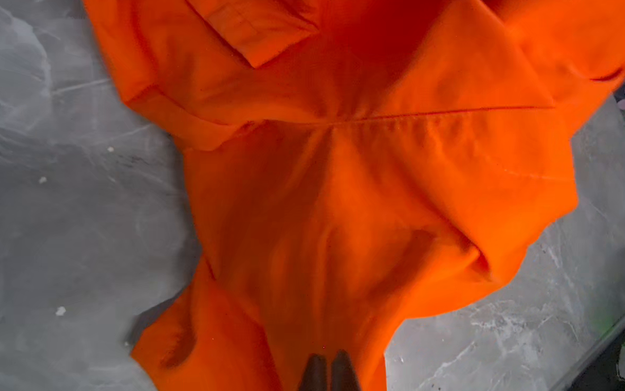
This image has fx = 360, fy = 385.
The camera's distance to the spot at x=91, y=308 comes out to 0.224 m.
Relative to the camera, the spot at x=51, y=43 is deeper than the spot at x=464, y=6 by 0.112 m.
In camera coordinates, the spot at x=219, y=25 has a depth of 0.203 m.
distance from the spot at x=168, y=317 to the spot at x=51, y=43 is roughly 0.188 m
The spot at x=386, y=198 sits 0.155 m from the camera.
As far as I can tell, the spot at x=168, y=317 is 0.230 m from the camera.
